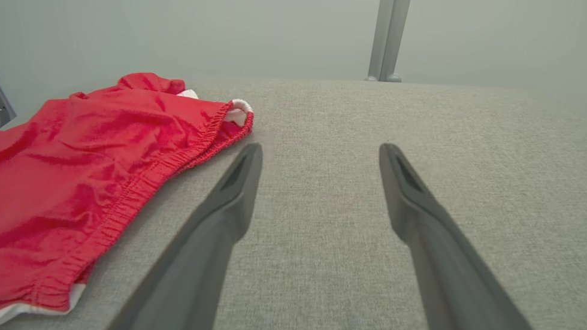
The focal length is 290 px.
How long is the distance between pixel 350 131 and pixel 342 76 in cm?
47.1

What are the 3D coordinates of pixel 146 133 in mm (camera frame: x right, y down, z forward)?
(-126, -27, 256)

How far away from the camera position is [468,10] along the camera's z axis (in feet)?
2.018

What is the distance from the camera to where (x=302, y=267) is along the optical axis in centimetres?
18.9

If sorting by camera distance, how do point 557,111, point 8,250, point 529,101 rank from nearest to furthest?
point 8,250
point 557,111
point 529,101

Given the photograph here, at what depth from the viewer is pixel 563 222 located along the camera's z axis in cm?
21.0

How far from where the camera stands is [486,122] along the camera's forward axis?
1.027ft

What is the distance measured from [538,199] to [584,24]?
744 millimetres

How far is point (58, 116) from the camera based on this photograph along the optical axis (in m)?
0.289

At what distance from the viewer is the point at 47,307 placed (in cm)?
15.9

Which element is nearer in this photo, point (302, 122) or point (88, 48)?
point (302, 122)

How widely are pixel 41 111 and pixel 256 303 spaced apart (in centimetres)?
28.4

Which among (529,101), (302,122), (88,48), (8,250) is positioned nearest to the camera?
(8,250)

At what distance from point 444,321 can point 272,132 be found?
0.248 meters

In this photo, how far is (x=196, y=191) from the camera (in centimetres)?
23.3

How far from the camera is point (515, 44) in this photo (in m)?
0.661

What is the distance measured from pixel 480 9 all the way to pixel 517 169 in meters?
0.560

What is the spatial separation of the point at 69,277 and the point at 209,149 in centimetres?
12.6

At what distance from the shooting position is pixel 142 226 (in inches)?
8.33

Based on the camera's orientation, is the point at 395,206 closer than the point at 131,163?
Yes

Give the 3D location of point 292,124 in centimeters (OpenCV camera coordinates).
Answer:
(-0.1, -4.3, 30.5)

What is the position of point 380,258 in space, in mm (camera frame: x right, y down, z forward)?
(57, 60, 192)

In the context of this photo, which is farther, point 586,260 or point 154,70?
point 154,70
